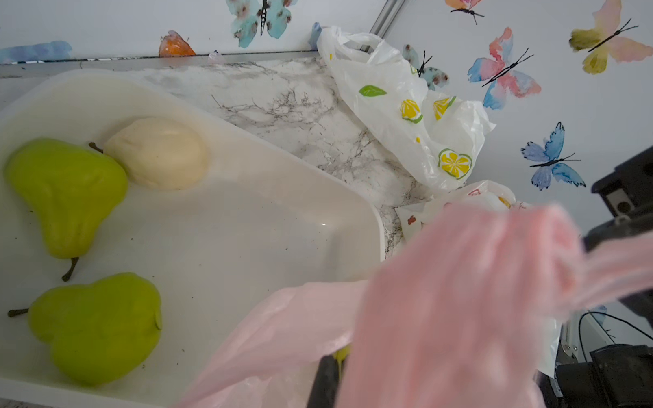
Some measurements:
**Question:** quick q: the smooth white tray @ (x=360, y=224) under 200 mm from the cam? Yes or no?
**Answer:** no

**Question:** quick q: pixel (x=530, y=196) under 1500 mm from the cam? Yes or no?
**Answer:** yes

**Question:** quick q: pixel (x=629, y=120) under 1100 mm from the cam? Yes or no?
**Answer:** yes

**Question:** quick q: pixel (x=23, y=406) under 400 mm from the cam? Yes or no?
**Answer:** yes

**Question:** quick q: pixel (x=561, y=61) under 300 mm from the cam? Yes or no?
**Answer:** no

